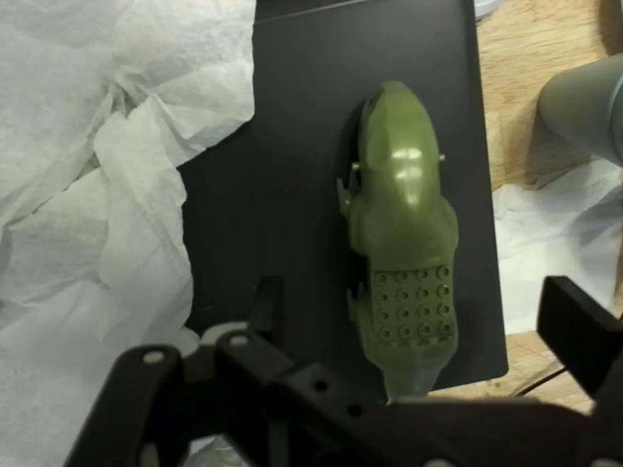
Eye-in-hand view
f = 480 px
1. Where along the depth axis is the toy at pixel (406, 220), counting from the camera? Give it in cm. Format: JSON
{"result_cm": 18.4}
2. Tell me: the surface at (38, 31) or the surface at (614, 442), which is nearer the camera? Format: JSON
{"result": "surface at (614, 442)"}
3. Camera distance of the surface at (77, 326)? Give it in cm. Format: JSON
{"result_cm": 20.3}
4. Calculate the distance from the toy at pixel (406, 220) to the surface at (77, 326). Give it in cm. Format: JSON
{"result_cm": 14.4}
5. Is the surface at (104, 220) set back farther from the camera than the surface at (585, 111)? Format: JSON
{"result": false}
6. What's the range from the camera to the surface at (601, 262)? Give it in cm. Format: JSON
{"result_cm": 47.1}
